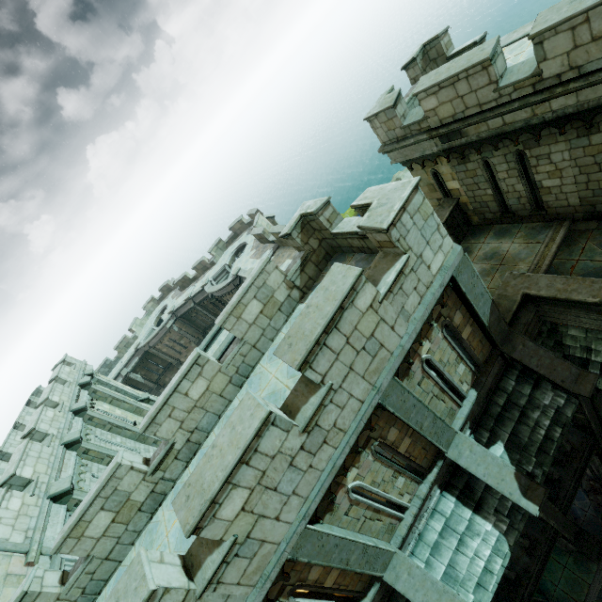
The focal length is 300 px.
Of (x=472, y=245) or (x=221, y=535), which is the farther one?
(x=472, y=245)

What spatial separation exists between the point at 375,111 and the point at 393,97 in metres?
0.71

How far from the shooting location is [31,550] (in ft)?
29.4

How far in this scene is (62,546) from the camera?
6602 mm

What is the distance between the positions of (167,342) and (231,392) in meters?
32.1

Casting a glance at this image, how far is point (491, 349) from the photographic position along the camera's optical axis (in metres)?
8.46

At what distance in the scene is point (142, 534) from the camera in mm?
7441

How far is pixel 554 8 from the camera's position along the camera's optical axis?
20.5ft

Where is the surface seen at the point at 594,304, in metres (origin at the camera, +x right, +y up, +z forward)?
(7.40, -0.08, 7.58)

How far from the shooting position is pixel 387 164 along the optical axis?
242 ft

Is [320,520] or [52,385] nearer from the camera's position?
[320,520]

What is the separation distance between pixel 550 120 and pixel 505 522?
10.4 meters

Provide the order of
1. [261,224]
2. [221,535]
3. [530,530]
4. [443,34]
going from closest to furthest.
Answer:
[221,535] → [530,530] → [443,34] → [261,224]

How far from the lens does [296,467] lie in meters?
5.20

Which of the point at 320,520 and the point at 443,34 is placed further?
the point at 443,34

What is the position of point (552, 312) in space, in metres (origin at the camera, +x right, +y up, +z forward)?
(7.31, -0.34, 8.75)

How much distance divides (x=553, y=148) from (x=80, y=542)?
1537 centimetres

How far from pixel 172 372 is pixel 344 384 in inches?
1560

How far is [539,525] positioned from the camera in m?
9.18

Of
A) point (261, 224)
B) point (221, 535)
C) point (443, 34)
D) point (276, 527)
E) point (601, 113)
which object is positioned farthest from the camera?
point (261, 224)

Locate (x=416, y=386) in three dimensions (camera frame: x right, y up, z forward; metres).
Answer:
(2.66, -1.97, 6.95)

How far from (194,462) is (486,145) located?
1242 cm

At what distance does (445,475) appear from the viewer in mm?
8141
